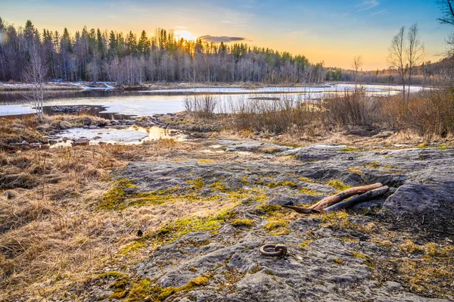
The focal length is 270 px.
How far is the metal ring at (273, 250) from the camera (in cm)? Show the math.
Edges: (259, 250), (287, 250)
Physical size ≈ 27.5 cm
Apparent size = 287 - 259 = 28 px
Depth = focal length × physical size / apparent size = 270 × 27.5 / 28 = 265.2 cm
